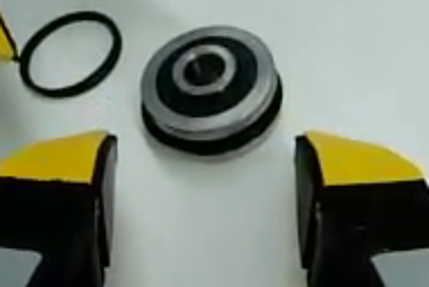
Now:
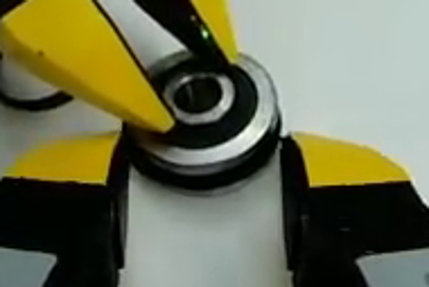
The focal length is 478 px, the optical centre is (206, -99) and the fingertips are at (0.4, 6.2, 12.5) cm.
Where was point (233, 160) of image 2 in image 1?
[238, 125]
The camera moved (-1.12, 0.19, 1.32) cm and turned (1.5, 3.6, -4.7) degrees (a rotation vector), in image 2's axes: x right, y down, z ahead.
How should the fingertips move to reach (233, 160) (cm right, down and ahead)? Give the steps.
In image 1: (238, 125)
Lens distortion: large, but it mostly cancels out here
Corrected for the turn = (238, 125) rotated by (-1.5, -3.6, 4.7) degrees = (189, 141)
Disparity in x = 189 − 233 = -44 px
Pixels from centre = 189 − 206 = -17 px
Depth = (focal length × move right − pixels from centre × move ahead) ÷ disparity = (478 × (-1.12) − (-17) × 1.32) ÷ (-44) = (-535.36 − (-22.44)) ÷ (-44) = -512.92 ÷ (-44) = 11.7 cm
Right of the camera ≈ 0.8 cm
Down from the camera ≈ 7.1 cm
Offset = (right, down, depth) − fingertips = (0.8, 7.1, 11.7) − (0.4, 6.2, 12.5) = (0.4, 0.9, -0.8) cm
If I closed now, would that point be between the fingertips? yes
